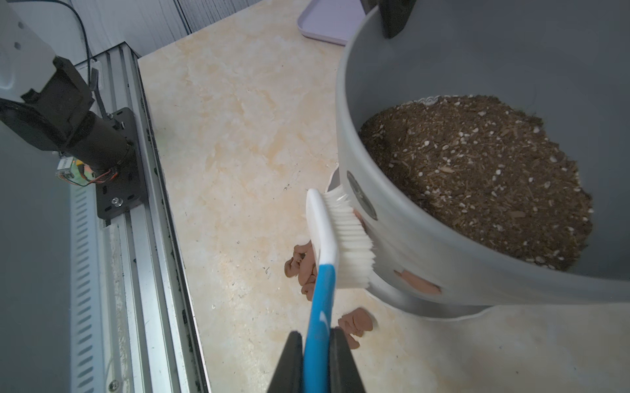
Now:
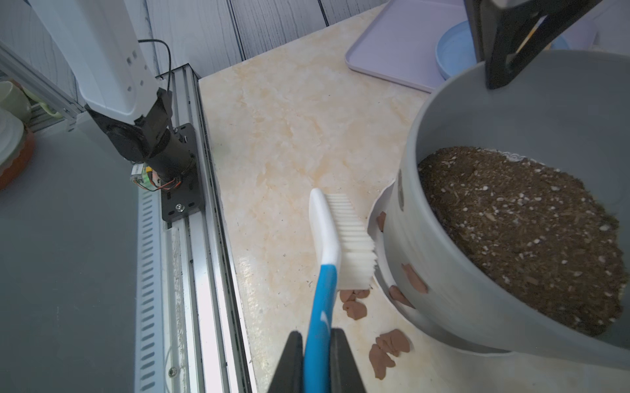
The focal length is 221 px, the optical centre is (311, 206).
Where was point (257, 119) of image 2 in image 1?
[204, 97]
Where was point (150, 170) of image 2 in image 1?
[80, 163]
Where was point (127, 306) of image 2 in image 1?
[60, 319]
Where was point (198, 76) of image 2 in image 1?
[138, 55]
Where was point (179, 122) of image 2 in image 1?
[117, 107]
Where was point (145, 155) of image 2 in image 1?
[61, 143]
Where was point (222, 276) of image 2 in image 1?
[171, 273]
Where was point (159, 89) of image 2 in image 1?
[58, 59]
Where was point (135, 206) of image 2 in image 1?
[67, 206]
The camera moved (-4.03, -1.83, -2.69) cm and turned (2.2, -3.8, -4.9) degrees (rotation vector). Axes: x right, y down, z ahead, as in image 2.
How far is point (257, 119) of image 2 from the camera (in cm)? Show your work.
Same point in image 1: (204, 97)
Lens distortion: small, but non-square pixels can throw off triangulation
Estimated depth ≈ 43.9 cm
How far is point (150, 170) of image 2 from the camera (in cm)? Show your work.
Same point in image 1: (80, 163)
Lens distortion: small
With the camera's turn undone = (80, 163) rotated by (-2.2, 3.8, 4.9) degrees = (114, 157)
Disparity in x = 114 - 150 = -36 px
Pixels from centre = 114 - 311 = -197 px
Depth = (focal length * move right - pixels from centre * move ahead) / disparity = (221 * (-4.03) - (-197) * (-2.69)) / (-36) = (-890.63 - 529.93) / (-36) = -1420.56 / (-36) = 39.5 cm
